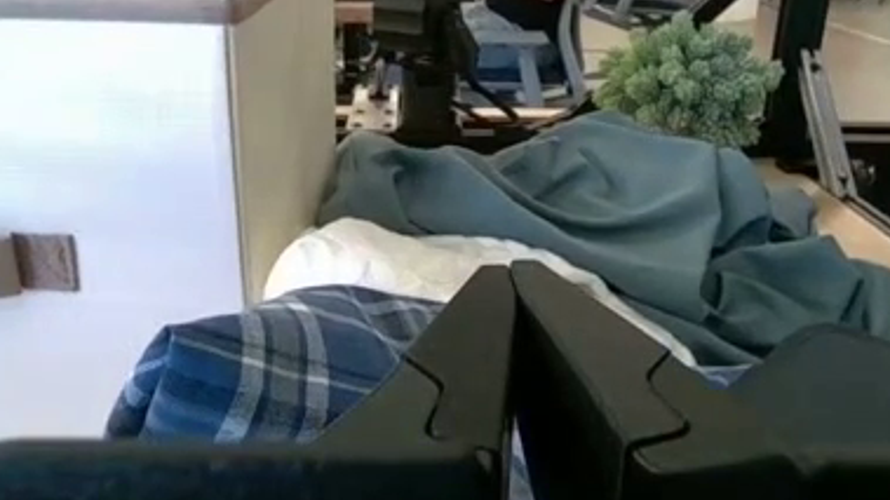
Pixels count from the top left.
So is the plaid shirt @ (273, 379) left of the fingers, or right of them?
To line up with the plaid shirt @ (273, 379), the gripper must shift left.
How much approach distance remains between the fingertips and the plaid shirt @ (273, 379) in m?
The forward offset of the plaid shirt @ (273, 379) from the gripper's fingertips along the approach axis is 0.056 m.
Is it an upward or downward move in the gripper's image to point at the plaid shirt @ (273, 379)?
Judging by the wrist camera, the tool tip reaches alignment with the plaid shirt @ (273, 379) by moving down.
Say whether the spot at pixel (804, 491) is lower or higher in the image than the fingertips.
The spot at pixel (804, 491) is lower in the image.
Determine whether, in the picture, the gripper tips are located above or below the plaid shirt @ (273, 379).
The gripper tips appear above the plaid shirt @ (273, 379) in the picture.
